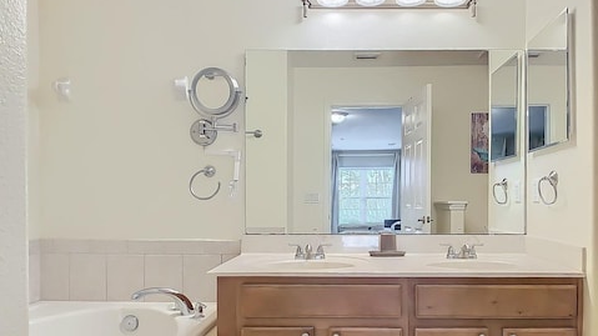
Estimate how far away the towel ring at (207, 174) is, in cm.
260.2
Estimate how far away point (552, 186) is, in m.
2.314
